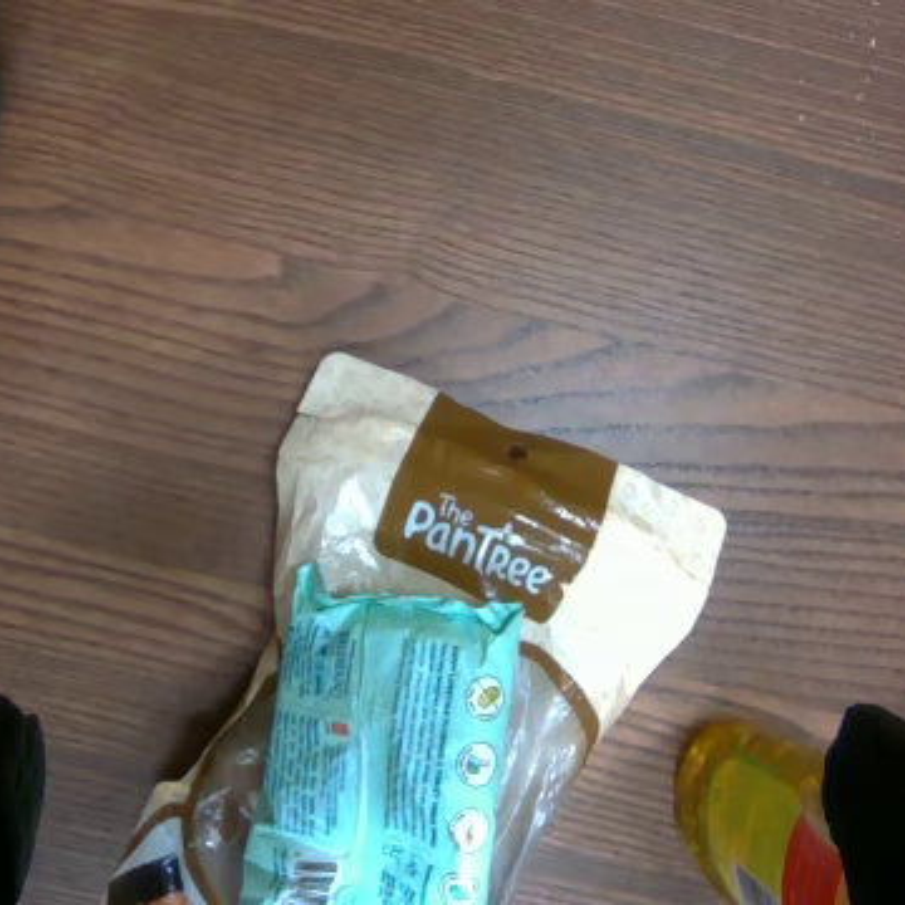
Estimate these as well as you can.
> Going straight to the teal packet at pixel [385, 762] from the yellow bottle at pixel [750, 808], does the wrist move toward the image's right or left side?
left
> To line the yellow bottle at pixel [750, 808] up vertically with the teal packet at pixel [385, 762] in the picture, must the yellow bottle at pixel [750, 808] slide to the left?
yes
